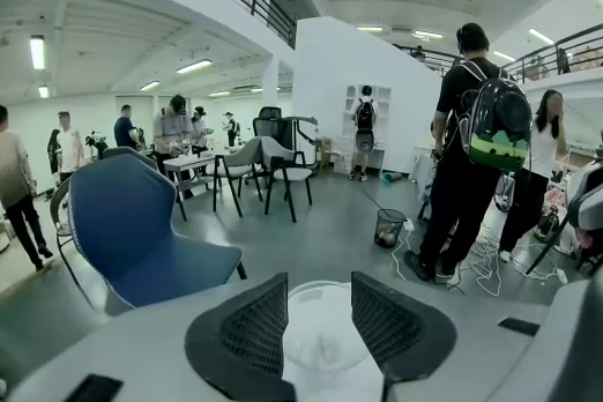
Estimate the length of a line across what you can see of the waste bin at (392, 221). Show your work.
Real size ≈ 34.2 cm
Opposite edges: (380, 244), (394, 211)
Apparent size = √((394 − 380)² + (244 − 211)²) = 36 px
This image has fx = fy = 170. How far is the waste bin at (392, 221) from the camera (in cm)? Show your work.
Depth = focal length × real size ÷ apparent size = 170 × 34.2 ÷ 36 = 161.5 cm
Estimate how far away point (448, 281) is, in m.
1.131
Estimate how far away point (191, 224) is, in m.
1.619
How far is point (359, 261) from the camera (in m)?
1.373
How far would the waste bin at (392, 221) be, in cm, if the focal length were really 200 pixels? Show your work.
Depth = focal length × real size ÷ apparent size = 200 × 34.2 ÷ 36 = 190.0 cm
